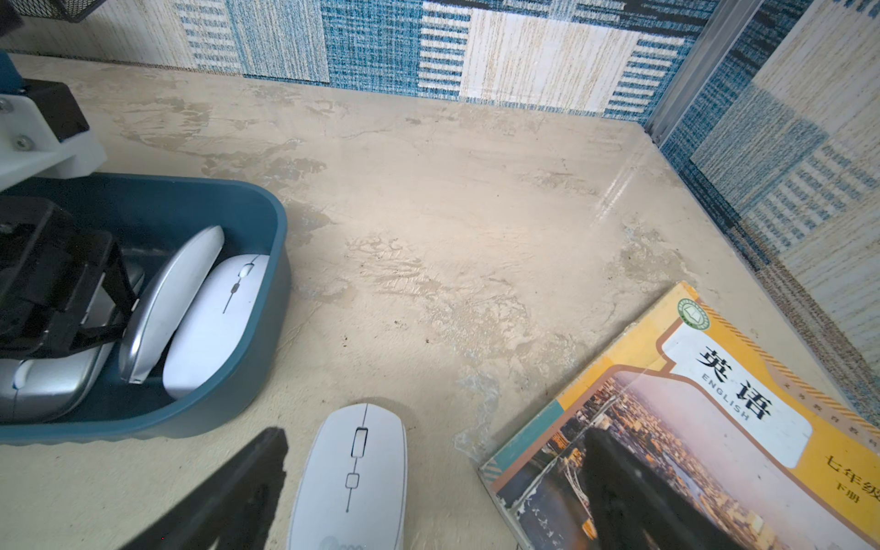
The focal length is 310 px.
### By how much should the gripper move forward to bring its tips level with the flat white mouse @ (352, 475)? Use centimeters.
The flat white mouse @ (352, 475) is 4.1 centimeters ahead.

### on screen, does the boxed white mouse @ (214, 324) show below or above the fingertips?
The boxed white mouse @ (214, 324) appears above the fingertips in the image.

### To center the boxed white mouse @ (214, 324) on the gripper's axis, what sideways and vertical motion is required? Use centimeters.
Aligning the claw with the boxed white mouse @ (214, 324) in gripper coordinates takes 14.9 centimeters to the left and 3.3 centimeters down.

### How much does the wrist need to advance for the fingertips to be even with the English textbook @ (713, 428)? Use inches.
3.5 inches.

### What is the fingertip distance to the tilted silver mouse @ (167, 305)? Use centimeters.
About 20.3 centimeters from the tilted silver mouse @ (167, 305).

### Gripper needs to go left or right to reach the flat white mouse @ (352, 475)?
Looks like left.

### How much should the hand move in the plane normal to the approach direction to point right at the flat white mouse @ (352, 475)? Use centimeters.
To center the flat white mouse @ (352, 475) on the tool axis, the gripper moves 4.6 centimeters to the left and 7.9 centimeters down.

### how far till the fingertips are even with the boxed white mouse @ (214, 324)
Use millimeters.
Around 106 millimeters forward.

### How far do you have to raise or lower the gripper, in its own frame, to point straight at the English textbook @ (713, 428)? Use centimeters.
The TCP, moving up or down in the gripper's frame to center on the English textbook @ (713, 428), needs to go 10.4 centimeters down.

